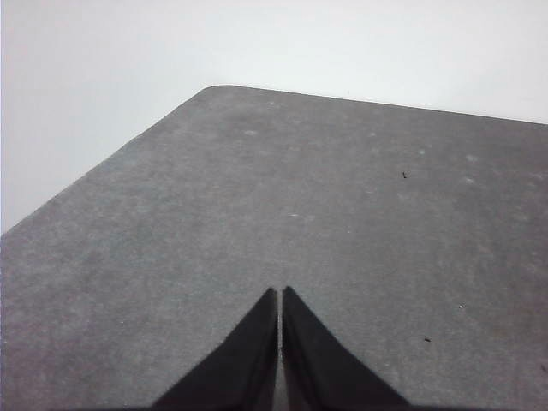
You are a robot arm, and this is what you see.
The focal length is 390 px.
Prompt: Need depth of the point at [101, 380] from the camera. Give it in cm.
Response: 21.9 cm

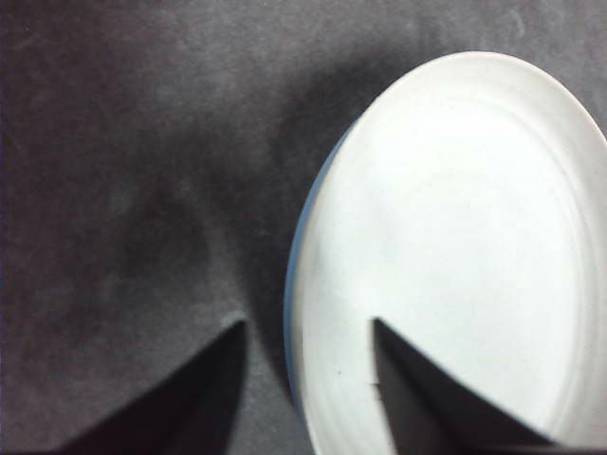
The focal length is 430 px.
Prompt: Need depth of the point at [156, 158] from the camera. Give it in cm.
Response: 15.1 cm

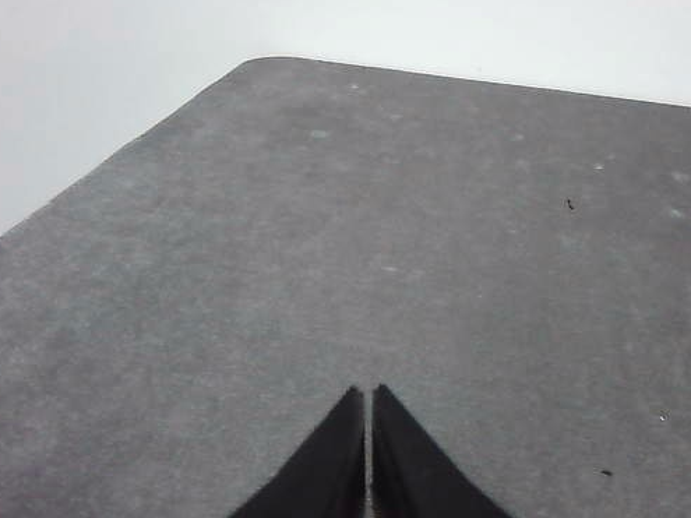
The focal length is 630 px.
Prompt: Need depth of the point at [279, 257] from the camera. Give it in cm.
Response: 37.5 cm

